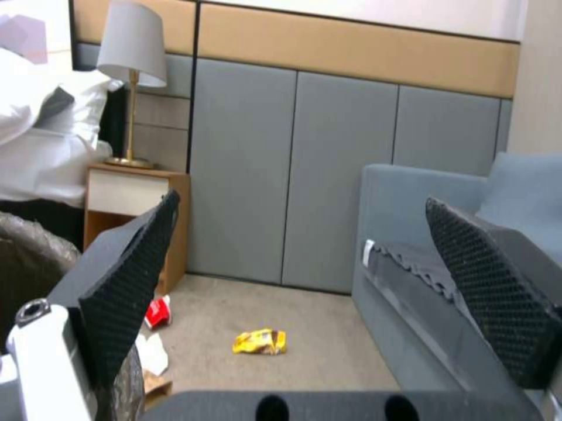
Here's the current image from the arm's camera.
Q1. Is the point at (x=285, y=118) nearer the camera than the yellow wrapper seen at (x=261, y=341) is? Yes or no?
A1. no

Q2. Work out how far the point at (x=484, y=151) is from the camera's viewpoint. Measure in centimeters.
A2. roughly 155.5 centimeters

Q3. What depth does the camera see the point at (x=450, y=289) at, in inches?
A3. roughly 26.2 inches

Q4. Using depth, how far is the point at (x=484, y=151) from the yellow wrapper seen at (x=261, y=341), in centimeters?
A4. roughly 143.8 centimeters

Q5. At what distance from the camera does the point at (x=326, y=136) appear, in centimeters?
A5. roughly 155.5 centimeters

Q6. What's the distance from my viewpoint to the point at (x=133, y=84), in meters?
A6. roughly 1.376 meters

